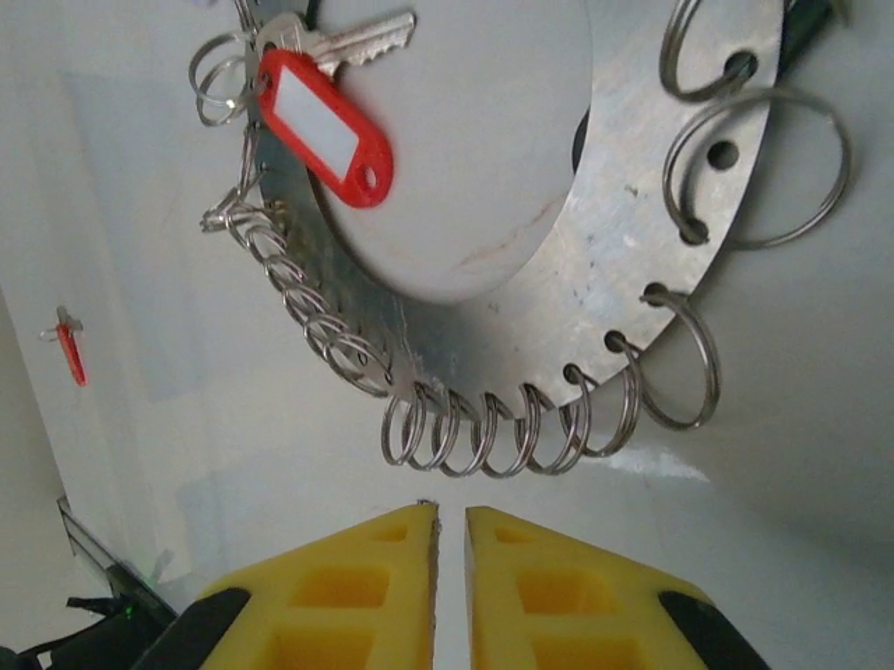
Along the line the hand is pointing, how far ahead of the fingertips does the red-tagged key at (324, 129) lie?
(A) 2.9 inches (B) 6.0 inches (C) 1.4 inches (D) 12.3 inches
A
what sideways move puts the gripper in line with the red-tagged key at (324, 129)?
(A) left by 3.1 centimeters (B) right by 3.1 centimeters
A
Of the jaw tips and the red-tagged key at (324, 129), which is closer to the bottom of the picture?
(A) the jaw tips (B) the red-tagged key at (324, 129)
A
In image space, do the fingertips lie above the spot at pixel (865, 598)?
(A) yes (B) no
A
